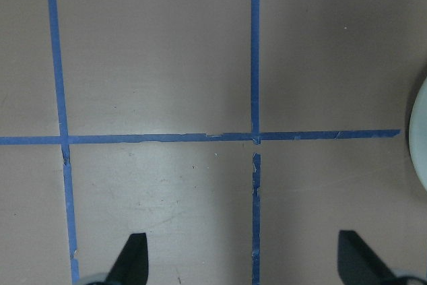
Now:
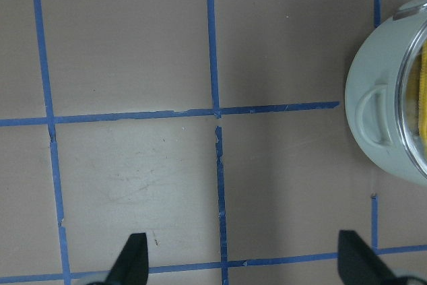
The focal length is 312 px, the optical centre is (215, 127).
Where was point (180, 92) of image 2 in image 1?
[214, 113]
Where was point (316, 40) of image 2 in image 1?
[377, 57]
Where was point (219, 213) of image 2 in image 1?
[253, 251]
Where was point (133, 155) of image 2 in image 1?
[157, 183]
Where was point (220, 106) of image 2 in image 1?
[260, 131]
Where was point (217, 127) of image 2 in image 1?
[256, 155]
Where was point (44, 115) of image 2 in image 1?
[58, 134]
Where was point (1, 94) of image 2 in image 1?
[8, 108]
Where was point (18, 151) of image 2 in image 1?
[27, 174]
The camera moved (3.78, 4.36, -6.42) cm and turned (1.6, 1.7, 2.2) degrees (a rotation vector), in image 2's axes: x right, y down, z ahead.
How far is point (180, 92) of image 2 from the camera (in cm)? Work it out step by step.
Same point in image 1: (214, 113)
Lens distortion: small
Corrected for the turn = (214, 113) rotated by (-1.6, -1.7, -2.2) degrees = (204, 122)
Parallax in y = 122 - 92 = 30 px
Pixels from centre = 122 - 127 = -5 px
Depth = (focal length × move down - pixels from centre × move ahead) / parallax = (312 × 4.36 - (-5) × (-6.42)) / 30 = (1360.32 - 32.1) / 30 = 1328.22 / 30 = 44.3 cm
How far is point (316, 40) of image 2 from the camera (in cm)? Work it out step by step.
Same point in image 1: (377, 57)
Lens distortion: small
Corrected for the turn = (377, 57) rotated by (-1.6, -1.7, -2.2) degrees = (362, 61)
Parallax in x = 362 - 316 = 46 px
Pixels from centre = 362 - 215 = 147 px
Depth = (focal length × move right - pixels from centre × move ahead) / parallax = (312 × 3.78 - 147 × (-6.42)) / 46 = (1179.36 - (-943.74)) / 46 = 2123.1 / 46 = 46.2 cm
